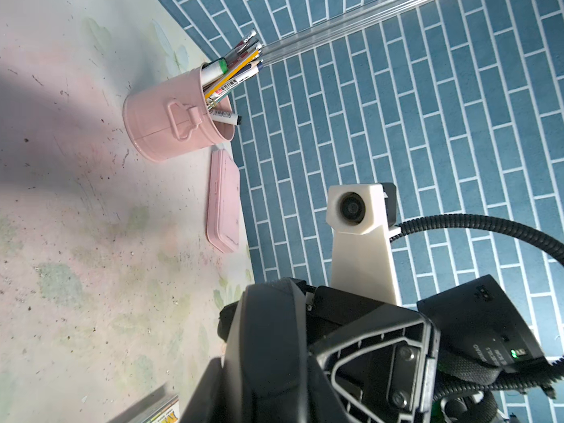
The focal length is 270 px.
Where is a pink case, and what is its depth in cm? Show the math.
Position in the image: (223, 214)
Edges: (222, 251), (226, 150)
Span in pixels = √((226 - 222)² + (251 - 150)²) = 101 px
Real span ≈ 19.8 cm
Distance from the camera = focal length · real span / span in pixels = 270 · 19.8 / 101 = 52.9 cm
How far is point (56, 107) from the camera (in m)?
0.26
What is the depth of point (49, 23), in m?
0.27
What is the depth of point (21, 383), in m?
0.20
